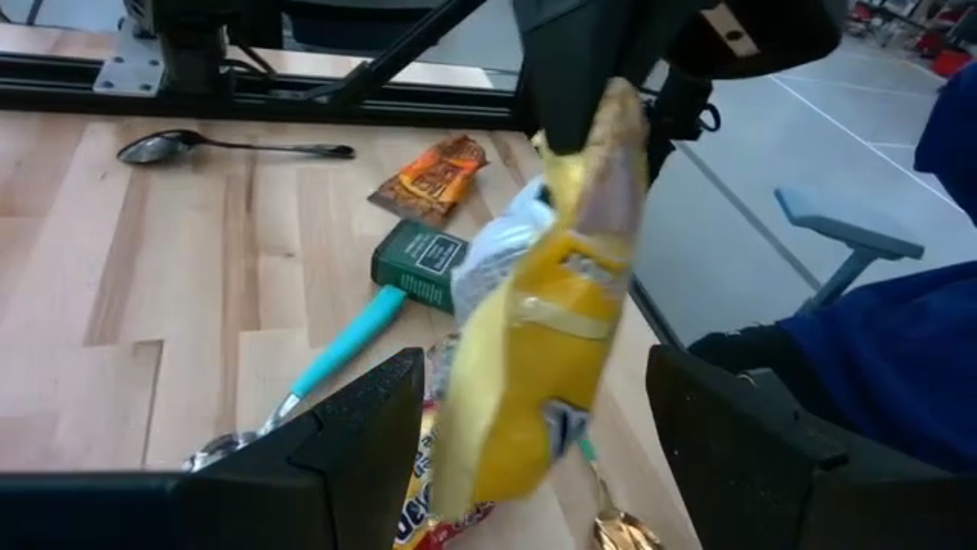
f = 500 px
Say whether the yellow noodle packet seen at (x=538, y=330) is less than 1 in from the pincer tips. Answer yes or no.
yes
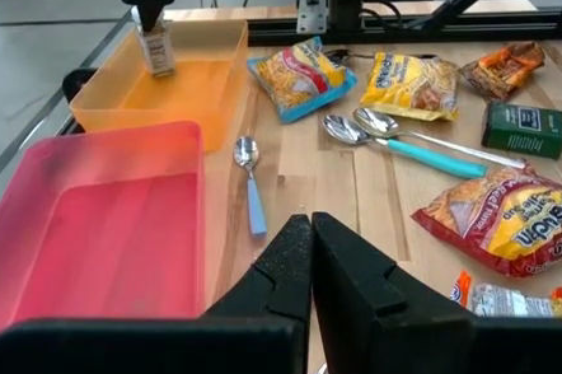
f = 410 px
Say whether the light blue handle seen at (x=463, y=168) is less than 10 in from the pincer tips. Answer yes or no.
no
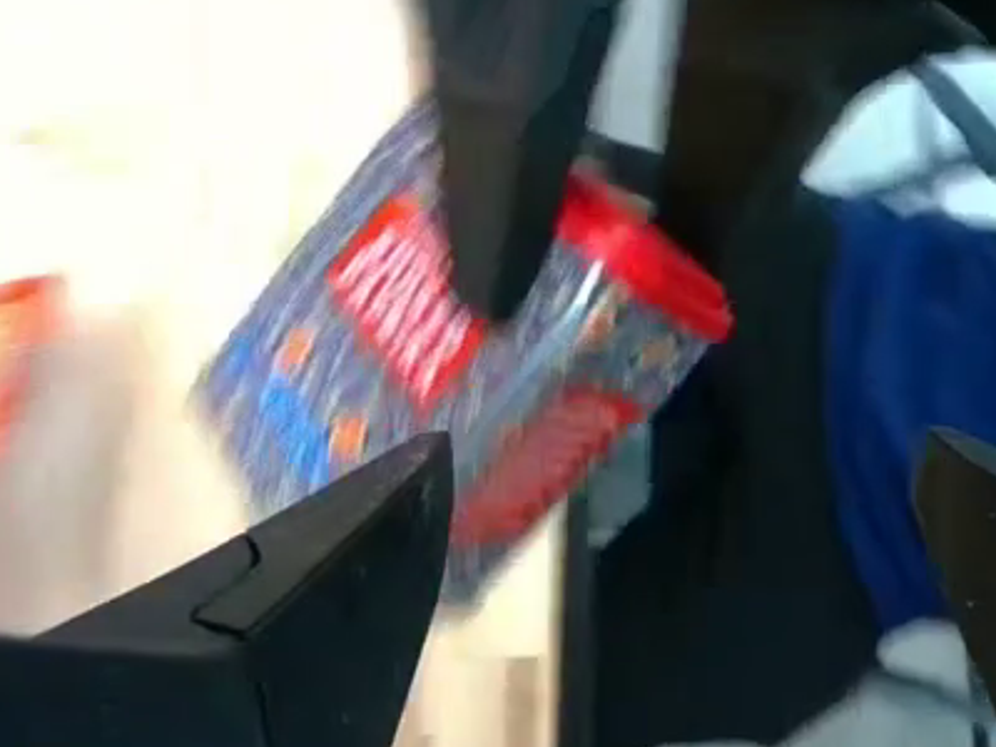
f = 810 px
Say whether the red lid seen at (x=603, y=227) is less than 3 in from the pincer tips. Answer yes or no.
yes
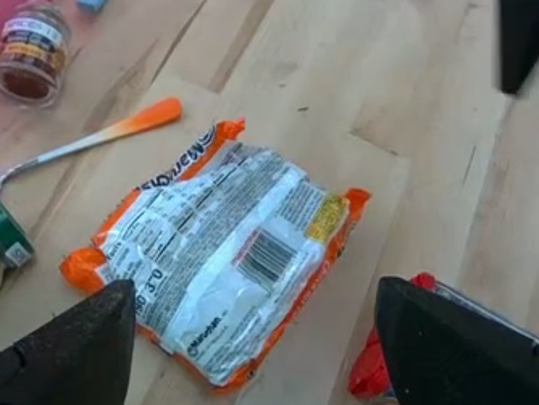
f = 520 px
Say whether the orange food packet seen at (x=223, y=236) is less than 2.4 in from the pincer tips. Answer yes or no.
no
